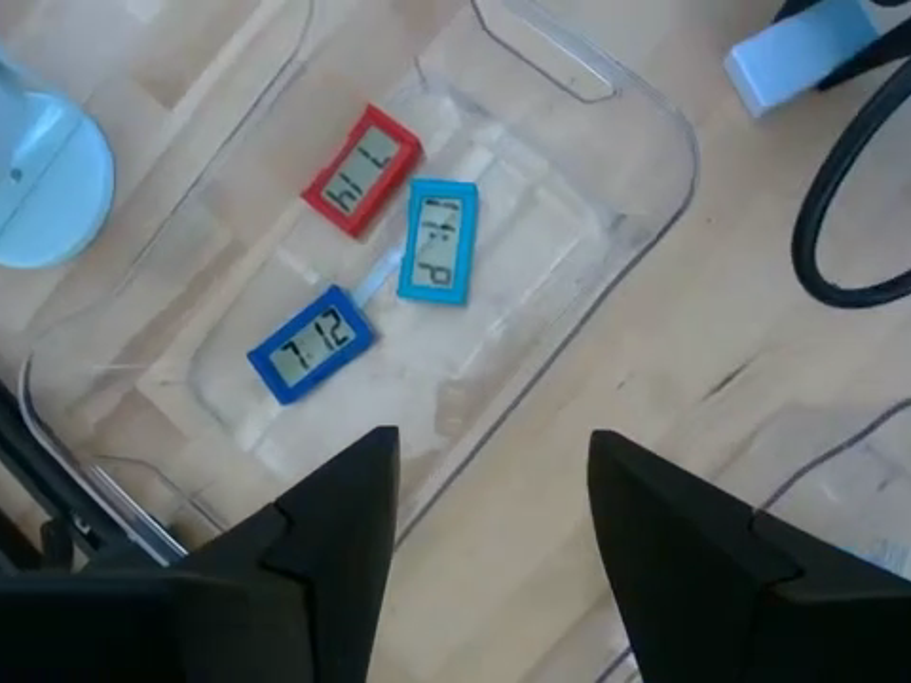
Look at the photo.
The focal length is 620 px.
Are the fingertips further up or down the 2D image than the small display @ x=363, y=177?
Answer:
down
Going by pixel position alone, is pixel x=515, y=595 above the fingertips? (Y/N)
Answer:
N
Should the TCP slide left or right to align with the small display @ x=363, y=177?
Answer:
left
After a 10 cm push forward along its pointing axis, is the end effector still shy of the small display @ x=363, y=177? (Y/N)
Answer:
Y
